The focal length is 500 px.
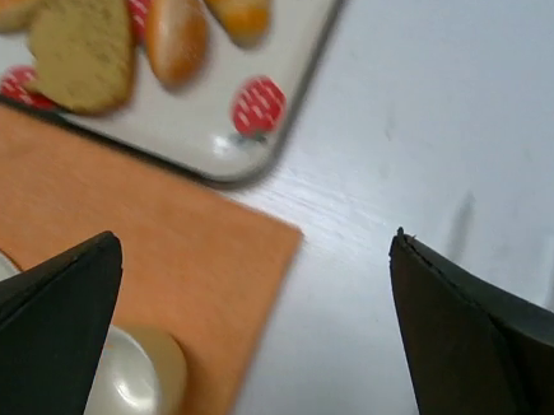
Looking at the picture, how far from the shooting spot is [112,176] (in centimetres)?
39.3

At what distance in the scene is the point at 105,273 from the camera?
0.442ft

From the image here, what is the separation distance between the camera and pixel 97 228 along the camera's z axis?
1.290 ft

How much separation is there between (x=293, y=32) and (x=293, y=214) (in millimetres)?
152

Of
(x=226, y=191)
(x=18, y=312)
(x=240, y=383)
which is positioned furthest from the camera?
(x=226, y=191)

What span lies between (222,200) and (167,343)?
0.11 meters

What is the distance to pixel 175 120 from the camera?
409 millimetres

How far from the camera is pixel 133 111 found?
0.41m

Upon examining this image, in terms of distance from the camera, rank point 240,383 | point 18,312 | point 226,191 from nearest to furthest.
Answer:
point 18,312
point 240,383
point 226,191

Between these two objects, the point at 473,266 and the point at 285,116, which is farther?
the point at 285,116

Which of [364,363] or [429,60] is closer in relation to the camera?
[364,363]

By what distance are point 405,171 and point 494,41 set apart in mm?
132

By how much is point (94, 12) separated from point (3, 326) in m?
0.38

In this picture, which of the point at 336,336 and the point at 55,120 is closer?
the point at 336,336

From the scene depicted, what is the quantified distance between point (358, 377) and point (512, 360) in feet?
1.00

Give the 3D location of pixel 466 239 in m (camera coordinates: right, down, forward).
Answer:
(0.142, 0.024, 0.374)

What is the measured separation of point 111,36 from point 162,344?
247 mm

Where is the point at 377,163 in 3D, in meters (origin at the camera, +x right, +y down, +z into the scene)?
(0.079, -0.034, 0.389)

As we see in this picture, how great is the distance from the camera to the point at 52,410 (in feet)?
0.34

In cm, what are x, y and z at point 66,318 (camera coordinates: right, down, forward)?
(-4.6, 2.5, 11.1)

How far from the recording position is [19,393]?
0.09 metres

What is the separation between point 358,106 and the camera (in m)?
0.40

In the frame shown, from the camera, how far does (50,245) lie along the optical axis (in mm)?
397
